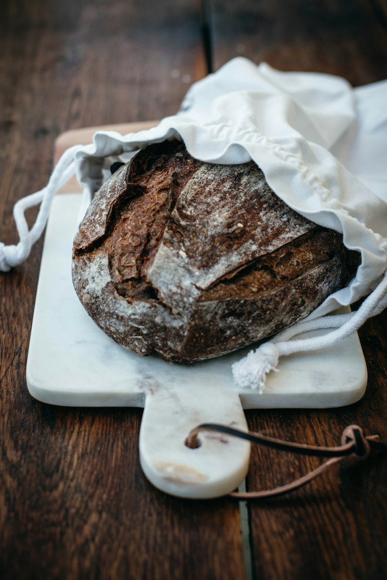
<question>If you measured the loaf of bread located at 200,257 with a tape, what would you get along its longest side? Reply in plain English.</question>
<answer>Along its longest axis, the loaf of bread located at 200,257 measures 0.206 meters.</answer>
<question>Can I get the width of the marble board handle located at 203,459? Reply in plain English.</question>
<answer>The marble board handle located at 203,459 is roughly 0.077 meters across.</answer>
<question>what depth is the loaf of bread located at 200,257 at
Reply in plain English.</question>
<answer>The loaf of bread located at 200,257 is at a depth of 0.550 meters.</answer>
